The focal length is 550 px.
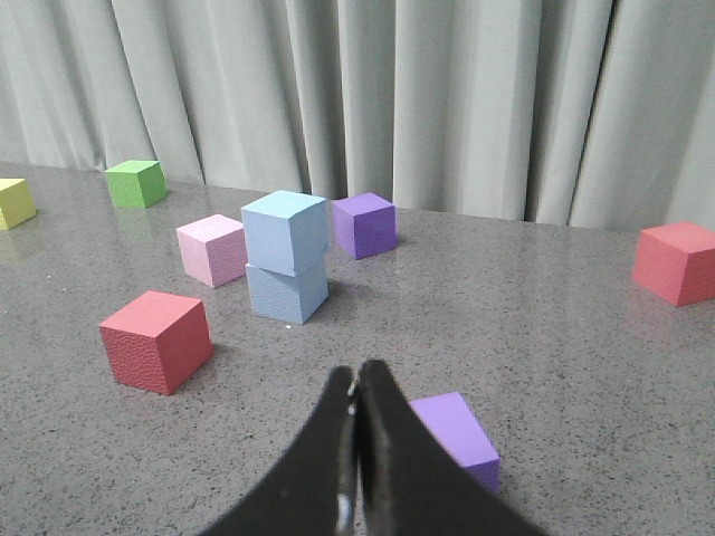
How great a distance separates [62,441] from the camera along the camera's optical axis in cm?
43.0

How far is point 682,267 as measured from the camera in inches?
21.05

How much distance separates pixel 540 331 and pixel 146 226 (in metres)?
0.578

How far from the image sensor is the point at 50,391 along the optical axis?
486 mm

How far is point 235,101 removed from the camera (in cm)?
88.8

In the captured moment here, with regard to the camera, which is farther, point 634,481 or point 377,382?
point 634,481

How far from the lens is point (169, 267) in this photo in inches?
27.29

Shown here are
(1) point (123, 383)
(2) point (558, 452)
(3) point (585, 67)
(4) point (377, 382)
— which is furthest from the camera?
(3) point (585, 67)

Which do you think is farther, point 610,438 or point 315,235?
point 315,235

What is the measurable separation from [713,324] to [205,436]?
0.468 metres

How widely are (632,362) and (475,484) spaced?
1.534 ft

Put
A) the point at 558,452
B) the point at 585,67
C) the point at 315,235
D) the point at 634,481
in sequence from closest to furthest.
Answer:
the point at 634,481 < the point at 558,452 < the point at 315,235 < the point at 585,67

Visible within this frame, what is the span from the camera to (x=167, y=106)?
0.936 m

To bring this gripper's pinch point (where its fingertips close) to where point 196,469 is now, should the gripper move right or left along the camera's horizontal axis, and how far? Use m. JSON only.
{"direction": "left", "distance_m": 0.116}

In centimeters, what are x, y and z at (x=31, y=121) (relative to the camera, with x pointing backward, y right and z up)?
(-111.1, -64.5, 26.8)

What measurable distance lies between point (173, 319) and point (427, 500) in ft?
1.418

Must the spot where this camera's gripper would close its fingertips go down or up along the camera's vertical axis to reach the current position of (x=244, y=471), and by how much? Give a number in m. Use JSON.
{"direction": "down", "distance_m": 0.122}

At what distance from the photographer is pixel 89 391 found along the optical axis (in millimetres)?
483

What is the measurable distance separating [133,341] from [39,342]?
168mm

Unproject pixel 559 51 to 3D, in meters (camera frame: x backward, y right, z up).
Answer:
(-0.679, 0.251, 0.249)

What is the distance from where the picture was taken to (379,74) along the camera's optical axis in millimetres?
808

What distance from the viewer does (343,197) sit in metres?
0.927

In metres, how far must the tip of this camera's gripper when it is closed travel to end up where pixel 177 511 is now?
0.308

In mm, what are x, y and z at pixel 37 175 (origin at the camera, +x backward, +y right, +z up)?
(-1090, -622, 156)

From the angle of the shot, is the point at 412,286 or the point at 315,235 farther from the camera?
the point at 412,286

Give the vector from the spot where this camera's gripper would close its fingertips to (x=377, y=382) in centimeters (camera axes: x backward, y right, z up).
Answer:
(1.3, 0.1, 0.8)

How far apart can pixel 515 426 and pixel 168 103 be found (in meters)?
0.776
